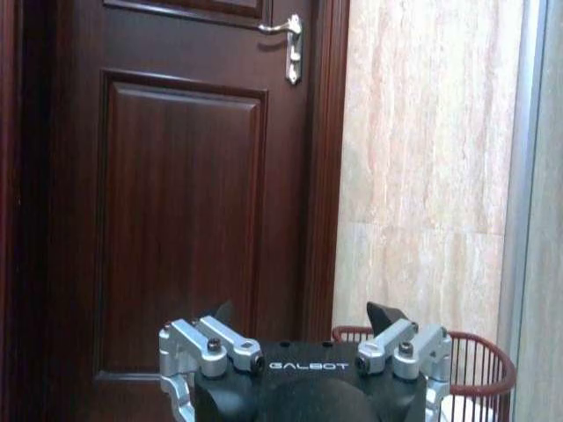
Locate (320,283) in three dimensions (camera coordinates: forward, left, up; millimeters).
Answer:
(729, -86, -131)

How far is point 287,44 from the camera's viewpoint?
81.8 centimetres

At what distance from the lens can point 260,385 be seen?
0.393ft

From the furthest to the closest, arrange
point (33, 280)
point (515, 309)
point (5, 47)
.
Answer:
1. point (515, 309)
2. point (33, 280)
3. point (5, 47)

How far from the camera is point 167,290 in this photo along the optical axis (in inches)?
31.89

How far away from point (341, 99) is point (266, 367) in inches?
26.35

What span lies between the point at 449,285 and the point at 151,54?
946mm

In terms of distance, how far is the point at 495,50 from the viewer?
0.794 meters

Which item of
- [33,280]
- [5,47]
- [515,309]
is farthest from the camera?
[515,309]

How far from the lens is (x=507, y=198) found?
2.645 feet

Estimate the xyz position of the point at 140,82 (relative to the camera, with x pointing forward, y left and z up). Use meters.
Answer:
(0.777, 0.400, 0.271)

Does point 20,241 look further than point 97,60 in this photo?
No

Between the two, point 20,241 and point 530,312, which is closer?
point 20,241

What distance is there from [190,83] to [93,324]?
0.568 m

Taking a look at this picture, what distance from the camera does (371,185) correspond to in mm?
759

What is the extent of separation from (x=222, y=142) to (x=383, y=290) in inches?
21.19

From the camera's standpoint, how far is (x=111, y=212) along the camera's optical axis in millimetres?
781

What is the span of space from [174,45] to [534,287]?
1.101 meters

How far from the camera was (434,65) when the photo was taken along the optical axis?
2.536 ft

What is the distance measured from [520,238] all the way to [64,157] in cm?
124.0

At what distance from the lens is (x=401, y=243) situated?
2.530 ft

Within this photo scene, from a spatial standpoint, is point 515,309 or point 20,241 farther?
point 515,309

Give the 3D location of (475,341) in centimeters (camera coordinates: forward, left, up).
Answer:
(73.5, -48.6, -24.6)
